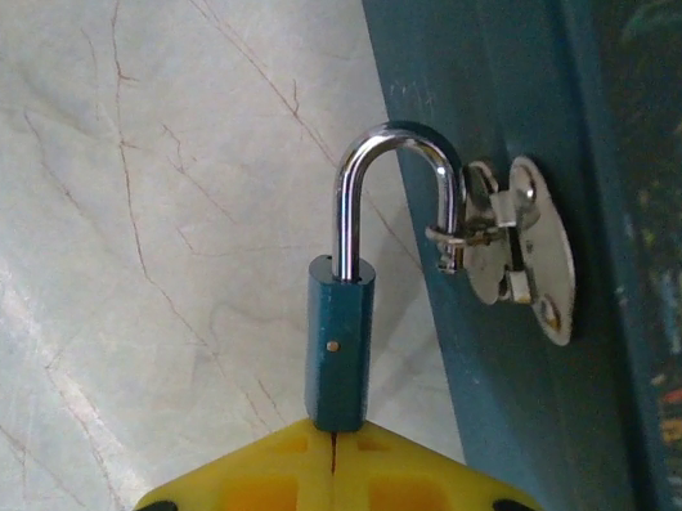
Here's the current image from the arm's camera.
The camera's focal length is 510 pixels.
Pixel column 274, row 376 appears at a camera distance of 123 millimeters.
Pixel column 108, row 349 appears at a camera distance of 116 millimeters.
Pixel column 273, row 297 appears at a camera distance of 121 millimeters.
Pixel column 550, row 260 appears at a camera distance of 58 millimeters.
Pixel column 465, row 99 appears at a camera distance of 75 millimeters.
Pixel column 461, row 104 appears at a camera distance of 76 millimeters.
